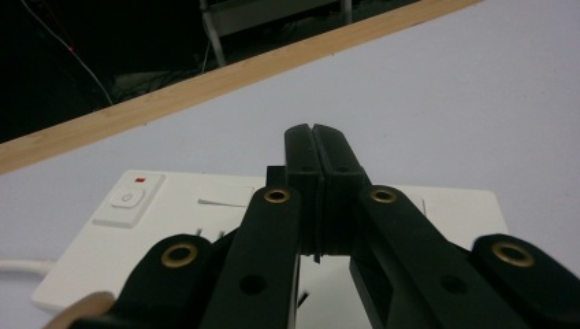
Tell me: pixel (220, 73) or pixel (163, 225), which is nearer the camera?
pixel (163, 225)
Depth reading at the strip at (443, 206)? [cm] Leave out the unit.
14.2
Pixel (556, 41) from pixel (26, 150), distance? [cm] Leave out the unit.
53.7
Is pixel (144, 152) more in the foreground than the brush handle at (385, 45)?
No brush handle in this image.
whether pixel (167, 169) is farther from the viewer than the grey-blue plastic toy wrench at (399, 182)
Not in view.
